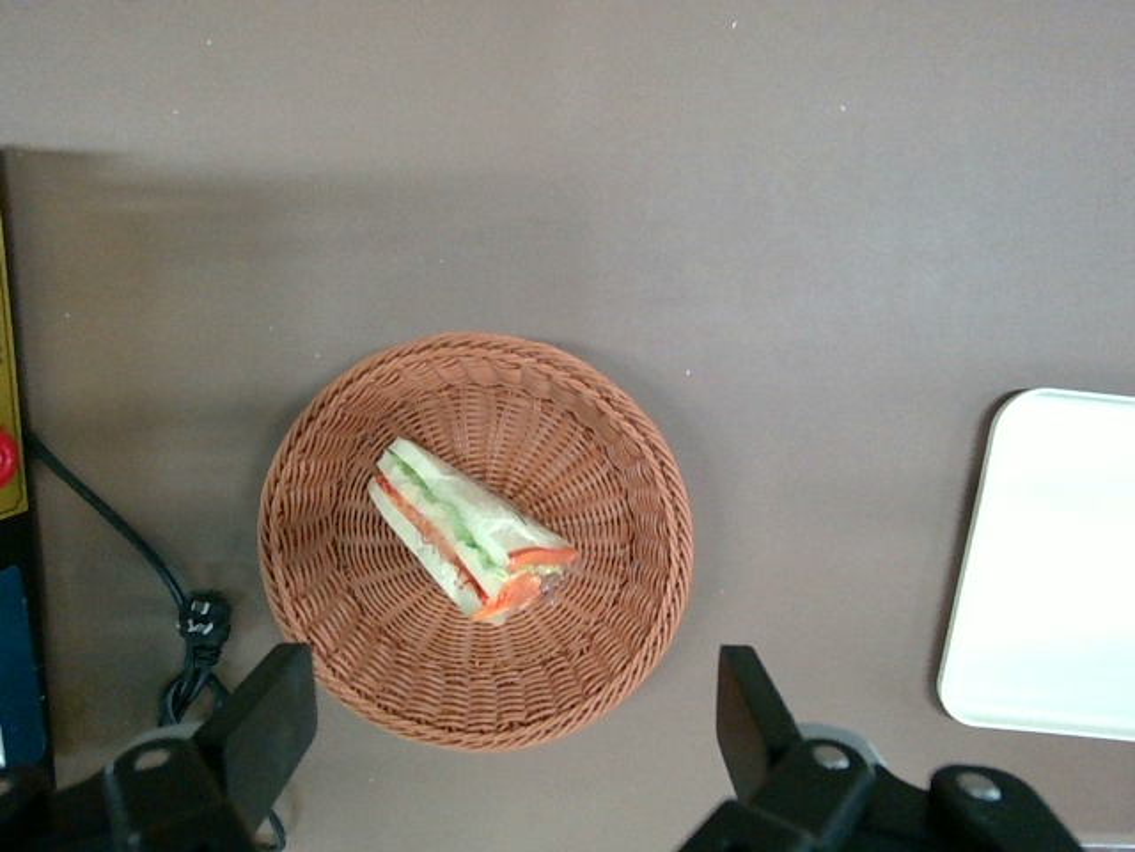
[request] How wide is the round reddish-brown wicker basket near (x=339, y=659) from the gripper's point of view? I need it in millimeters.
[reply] 293 mm.
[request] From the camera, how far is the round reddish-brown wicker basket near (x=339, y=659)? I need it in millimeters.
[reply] 489 mm.
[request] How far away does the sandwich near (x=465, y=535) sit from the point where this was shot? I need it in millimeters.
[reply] 415 mm.
